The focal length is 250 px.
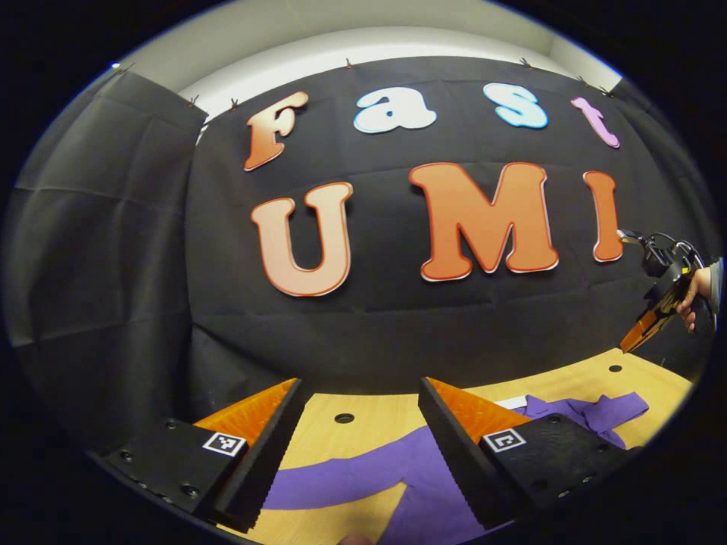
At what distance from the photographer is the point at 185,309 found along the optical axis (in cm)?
70.1

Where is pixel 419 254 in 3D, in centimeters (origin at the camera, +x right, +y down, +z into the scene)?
(14.0, -5.1, 59.8)

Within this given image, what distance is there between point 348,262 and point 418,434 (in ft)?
1.76

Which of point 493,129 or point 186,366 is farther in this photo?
point 186,366

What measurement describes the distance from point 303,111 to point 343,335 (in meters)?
0.86

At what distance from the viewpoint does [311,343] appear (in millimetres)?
697

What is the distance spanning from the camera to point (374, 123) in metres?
0.60

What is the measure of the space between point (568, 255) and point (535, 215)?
16.8cm

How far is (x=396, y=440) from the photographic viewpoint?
447 millimetres

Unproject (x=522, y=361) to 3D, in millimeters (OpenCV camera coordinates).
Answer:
(497, 312, 590)

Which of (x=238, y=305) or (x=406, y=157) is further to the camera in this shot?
(x=238, y=305)

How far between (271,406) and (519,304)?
66.1 centimetres

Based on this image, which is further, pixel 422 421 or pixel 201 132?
pixel 201 132

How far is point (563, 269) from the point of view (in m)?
0.51

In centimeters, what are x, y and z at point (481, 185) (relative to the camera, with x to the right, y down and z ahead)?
(29.9, -25.4, 52.8)

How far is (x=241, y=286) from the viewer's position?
2.353 ft

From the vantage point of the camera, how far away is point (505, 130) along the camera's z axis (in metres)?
0.49

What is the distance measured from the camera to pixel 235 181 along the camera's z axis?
2.385 ft

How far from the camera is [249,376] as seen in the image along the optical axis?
758mm

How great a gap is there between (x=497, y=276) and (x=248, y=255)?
0.74 m

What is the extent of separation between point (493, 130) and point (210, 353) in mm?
1261
